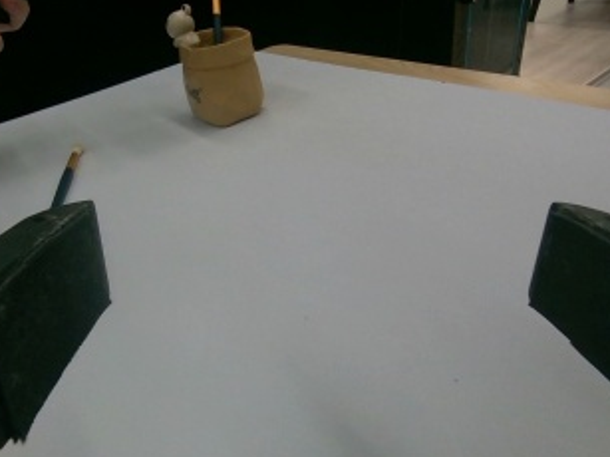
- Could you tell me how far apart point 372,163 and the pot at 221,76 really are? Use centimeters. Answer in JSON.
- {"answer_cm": 17.1}
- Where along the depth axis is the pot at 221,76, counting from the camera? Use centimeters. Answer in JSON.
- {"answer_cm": 39.6}
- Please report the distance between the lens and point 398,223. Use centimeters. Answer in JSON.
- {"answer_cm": 26.5}
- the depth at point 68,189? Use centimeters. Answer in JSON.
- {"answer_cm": 36.1}
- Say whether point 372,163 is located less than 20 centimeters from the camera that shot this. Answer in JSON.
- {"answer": false}
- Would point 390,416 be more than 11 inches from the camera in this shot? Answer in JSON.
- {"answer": false}
